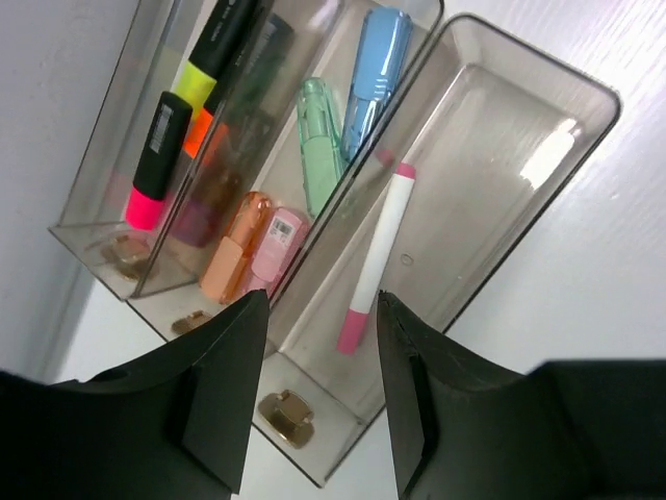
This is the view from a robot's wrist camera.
1. Distance of the white pen @ <377, 250> from camera < 330 mm? Answer yes or no.
Yes
2. I'd like to know the distance between the containers @ <500, 61> and the surface at <468, 276>. Report lengths in mm. Reply in plain English.
Somewhere around 113 mm.
3. Looking at this photo, what's the depth of the containers @ <500, 61>, in mm? Reply in plain English.
Estimated at 194 mm.
4. The surface at <255, 456> is how far from the camera, in mm? Reply in plain English.
Roughly 311 mm.
